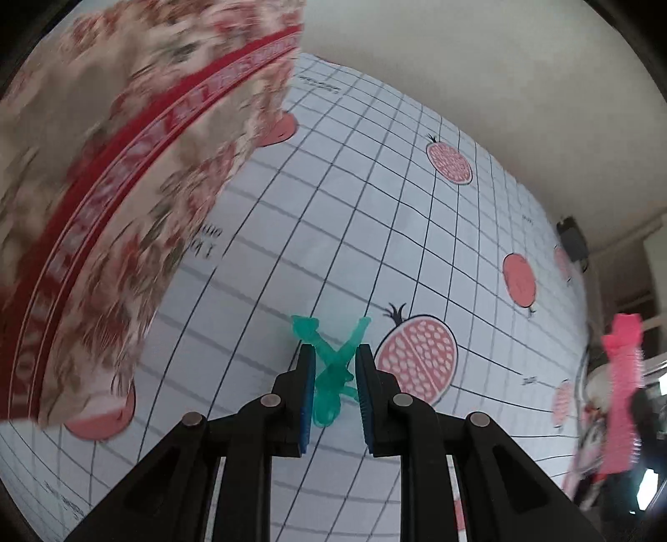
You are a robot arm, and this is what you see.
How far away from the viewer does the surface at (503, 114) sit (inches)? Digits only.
9.8
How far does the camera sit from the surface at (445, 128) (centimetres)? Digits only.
24.8
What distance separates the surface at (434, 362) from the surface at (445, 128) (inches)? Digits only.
10.7
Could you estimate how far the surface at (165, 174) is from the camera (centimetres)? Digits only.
6.2
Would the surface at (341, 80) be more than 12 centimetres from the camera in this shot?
Yes
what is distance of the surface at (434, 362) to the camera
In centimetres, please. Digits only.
14.8
